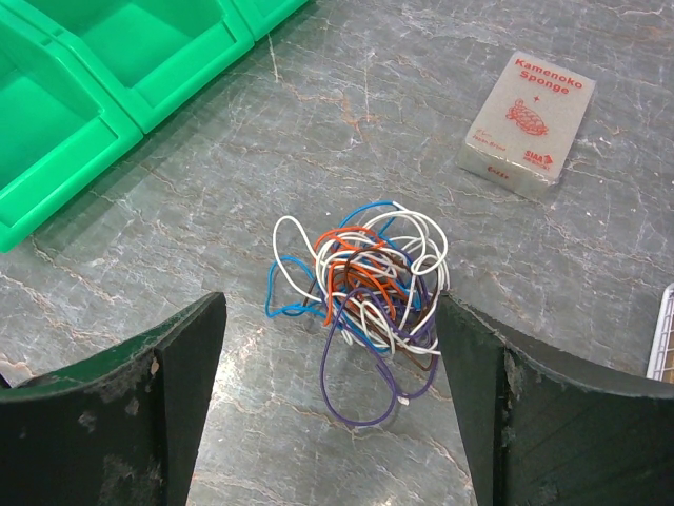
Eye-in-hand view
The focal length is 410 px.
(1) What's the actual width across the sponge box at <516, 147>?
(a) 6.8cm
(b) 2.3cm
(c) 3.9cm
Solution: a
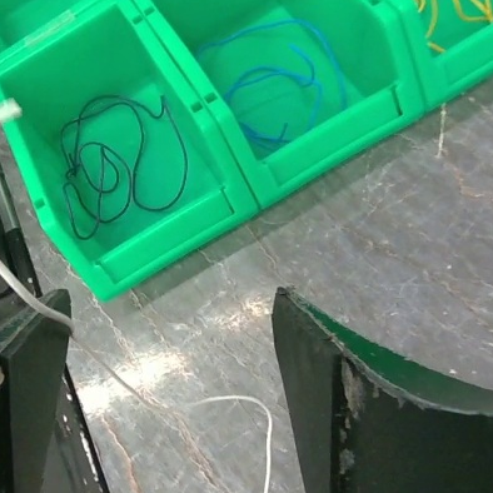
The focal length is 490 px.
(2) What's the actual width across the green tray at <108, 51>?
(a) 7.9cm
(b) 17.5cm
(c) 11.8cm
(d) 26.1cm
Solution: c
